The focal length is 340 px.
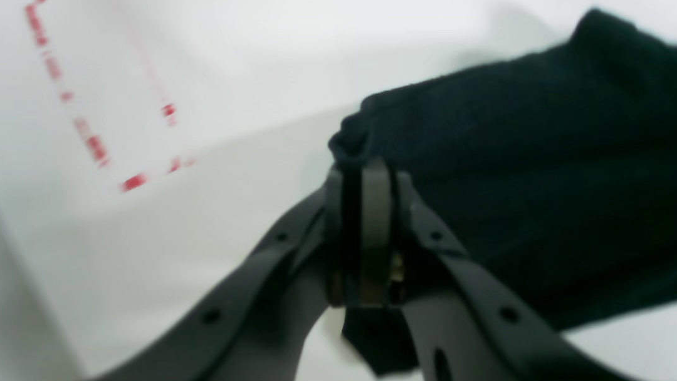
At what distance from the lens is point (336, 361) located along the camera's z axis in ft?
0.821

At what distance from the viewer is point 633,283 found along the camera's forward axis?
15.2 cm

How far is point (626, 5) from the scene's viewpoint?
0.154 metres

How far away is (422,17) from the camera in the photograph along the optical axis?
0.187m

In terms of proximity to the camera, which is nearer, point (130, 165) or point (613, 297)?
point (613, 297)

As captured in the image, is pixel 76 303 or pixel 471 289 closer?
pixel 471 289

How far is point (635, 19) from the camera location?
153 millimetres

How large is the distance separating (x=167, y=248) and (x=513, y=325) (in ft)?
0.932

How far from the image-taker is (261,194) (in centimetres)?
24.5

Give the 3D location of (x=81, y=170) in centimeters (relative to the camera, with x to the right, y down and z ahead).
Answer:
(-21.0, -1.6, 29.6)

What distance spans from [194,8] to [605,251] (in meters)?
0.280

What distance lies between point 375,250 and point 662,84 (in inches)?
5.88

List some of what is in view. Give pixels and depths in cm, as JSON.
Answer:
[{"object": "T-shirt", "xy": [552, 163], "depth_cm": 15.6}]

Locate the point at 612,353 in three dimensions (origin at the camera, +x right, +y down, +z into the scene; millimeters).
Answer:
(161, 96, 183)

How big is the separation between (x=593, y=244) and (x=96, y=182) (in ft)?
1.151

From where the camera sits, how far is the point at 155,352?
0.184 ft

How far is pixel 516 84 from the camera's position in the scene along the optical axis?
153 millimetres

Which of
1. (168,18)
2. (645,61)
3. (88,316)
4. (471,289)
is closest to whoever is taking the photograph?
(471,289)
